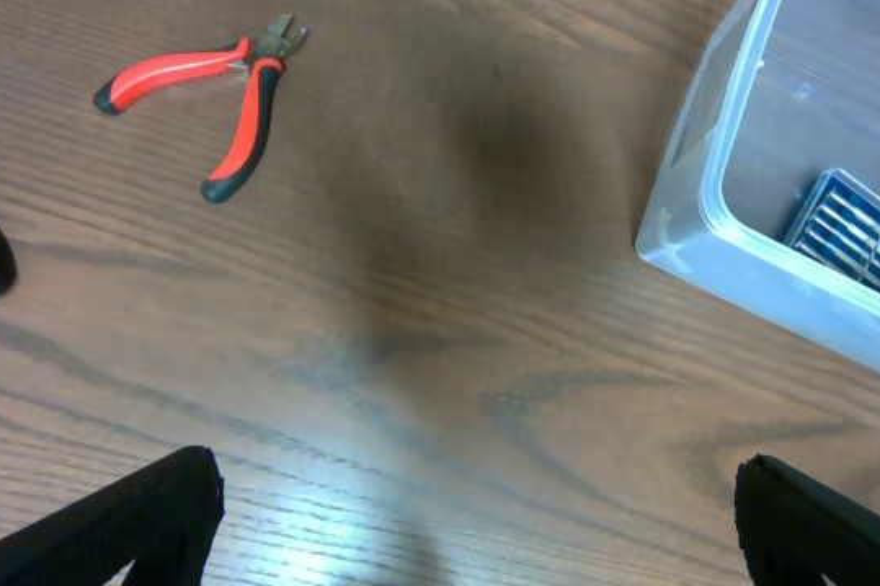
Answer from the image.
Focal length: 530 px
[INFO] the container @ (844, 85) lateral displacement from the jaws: right 232 millimeters
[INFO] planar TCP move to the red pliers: left 163 millimeters; up 56 millimeters
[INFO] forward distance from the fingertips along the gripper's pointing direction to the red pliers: 221 millimeters
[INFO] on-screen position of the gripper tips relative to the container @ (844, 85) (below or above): below
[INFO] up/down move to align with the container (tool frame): up 44 millimeters
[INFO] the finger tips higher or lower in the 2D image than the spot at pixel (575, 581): higher
